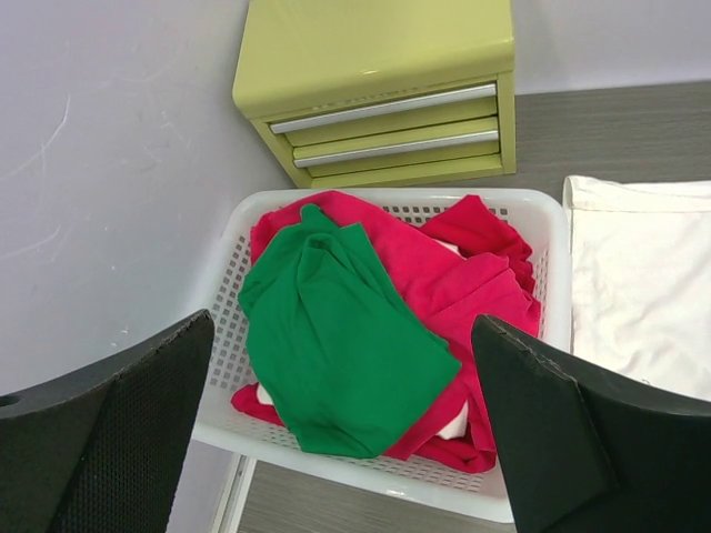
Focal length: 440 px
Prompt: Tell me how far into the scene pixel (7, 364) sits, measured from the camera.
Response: 30.0 cm.

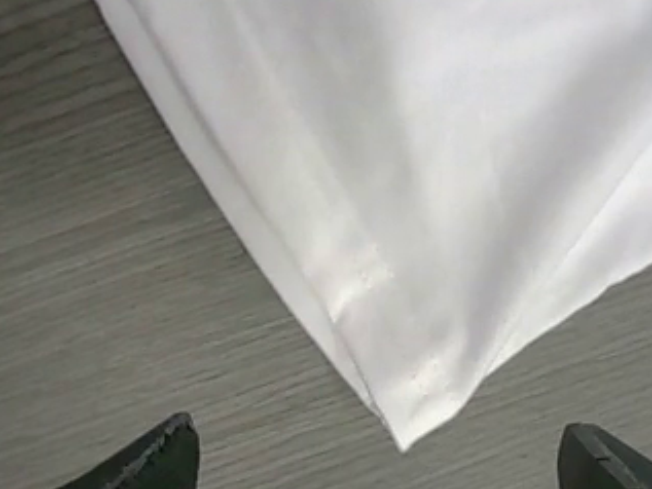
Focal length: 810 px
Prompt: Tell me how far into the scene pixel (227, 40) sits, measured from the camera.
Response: 18.5 cm.

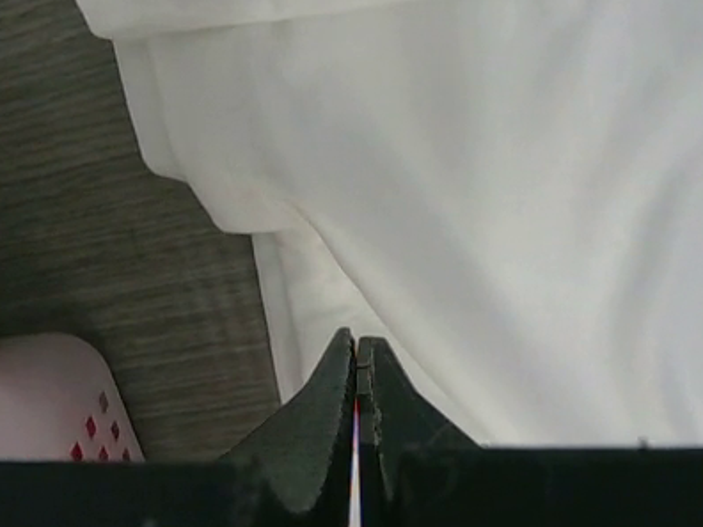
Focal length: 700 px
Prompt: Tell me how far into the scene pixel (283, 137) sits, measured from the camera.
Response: 18.9 cm.

